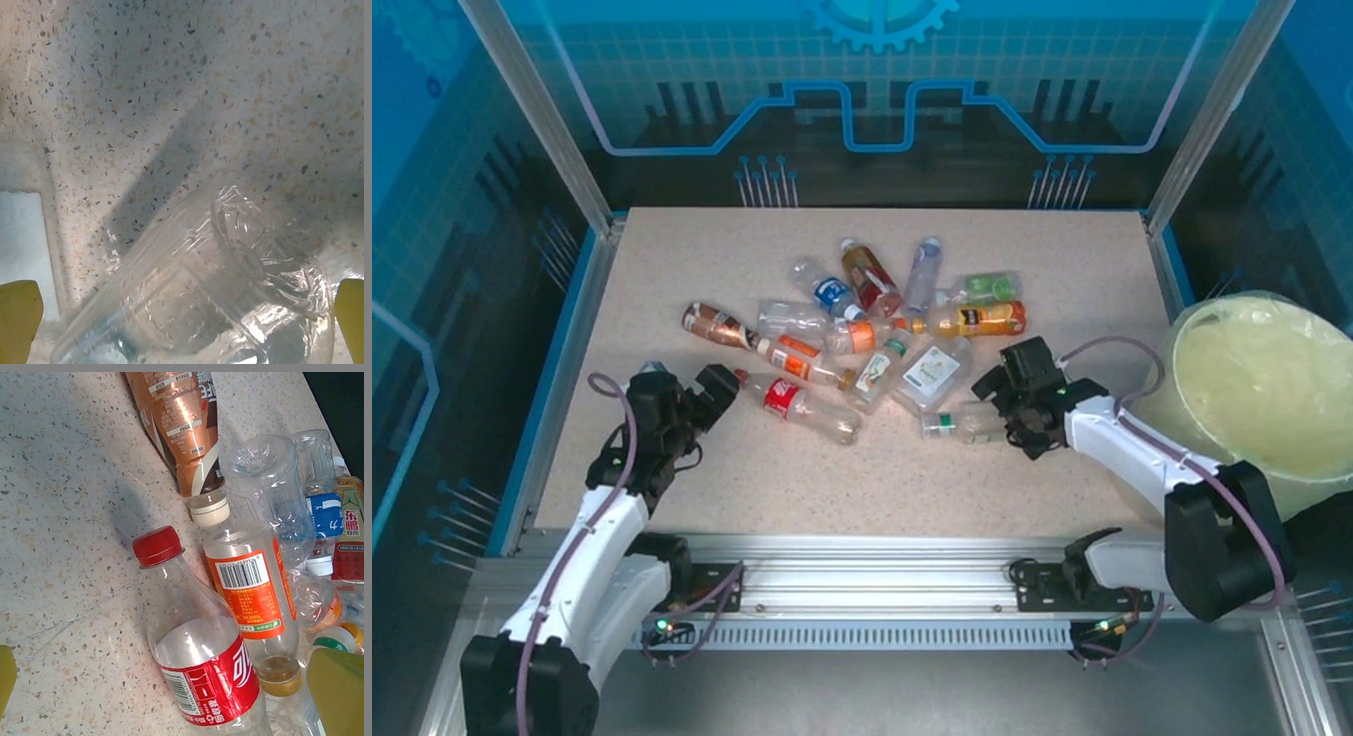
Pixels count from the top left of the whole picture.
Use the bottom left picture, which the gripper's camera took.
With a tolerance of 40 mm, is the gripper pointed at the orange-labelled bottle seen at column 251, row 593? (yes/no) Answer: No.
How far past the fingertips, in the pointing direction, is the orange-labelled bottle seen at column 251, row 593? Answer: That'd be 122 mm.
